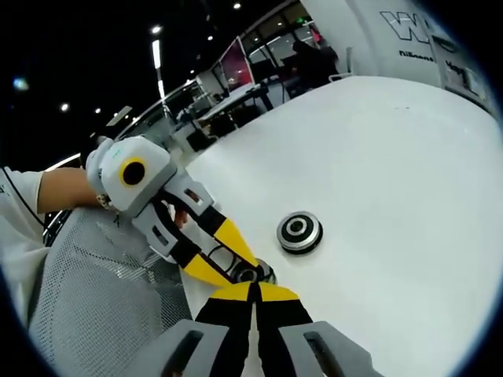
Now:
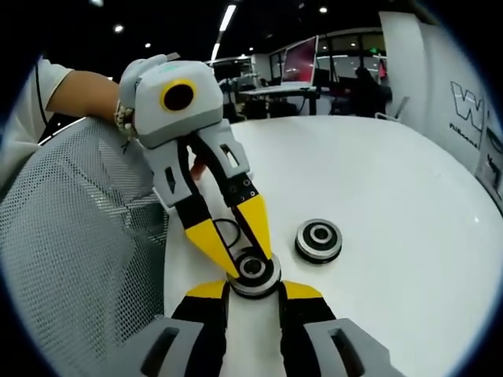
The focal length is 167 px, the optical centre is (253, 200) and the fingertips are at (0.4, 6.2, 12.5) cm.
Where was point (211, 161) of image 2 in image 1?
[183, 206]
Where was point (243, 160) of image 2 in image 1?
[205, 196]
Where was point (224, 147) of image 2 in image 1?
[187, 191]
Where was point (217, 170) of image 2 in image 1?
[190, 212]
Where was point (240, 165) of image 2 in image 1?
[205, 200]
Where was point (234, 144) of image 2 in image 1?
[194, 185]
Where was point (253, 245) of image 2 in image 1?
[241, 260]
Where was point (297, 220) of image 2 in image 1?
[275, 222]
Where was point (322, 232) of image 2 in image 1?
[297, 224]
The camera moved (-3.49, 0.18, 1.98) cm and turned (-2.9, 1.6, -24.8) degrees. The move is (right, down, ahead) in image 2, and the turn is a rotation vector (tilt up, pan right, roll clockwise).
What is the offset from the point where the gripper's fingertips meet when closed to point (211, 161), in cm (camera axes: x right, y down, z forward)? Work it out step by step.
Same point in image 1: (183, 206)
Lens distortion: too large to triangulate
Depth by eye: about 14.3 cm
Right of the camera: about -3.8 cm
Down from the camera: about -3.5 cm
From the fingertips = (right, down, depth) - fingertips = (-3.8, -3.5, 14.3) - (0.4, 6.2, 12.5) = (-4.2, -9.7, 1.8) cm
Is that point where the fingertips would close? no
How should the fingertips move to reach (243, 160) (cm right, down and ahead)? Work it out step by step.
Same point in image 1: (205, 196)
Lens distortion: small
With the camera's turn undone = (205, 196) rotated by (2.9, -1.6, 24.8) degrees = (208, 167)
Disparity in x = 208 - 243 = -35 px
Pixels from centre = 208 - 253 = -45 px
Depth = (focal length * move right - pixels from centre * move ahead) / disparity = (167 * (-3.49) - (-45) * 1.98) / (-35) = (-582.83 - (-89.1)) / (-35) = -493.73 / (-35) = 14.1 cm
Right of the camera = (x - centre x) * depth / focal length = (243 - 253) * 14.1 / 167 = -0.8 cm
Down from the camera = (y - centre y) * depth / focal length = (160 - 200) * 14.1 / 167 = -3.4 cm
From the fingertips = (right, down, depth) - fingertips = (-0.8, -3.4, 14.1) - (0.4, 6.2, 12.5) = (-1.2, -9.6, 1.6) cm
Is that point where the fingertips would close? no
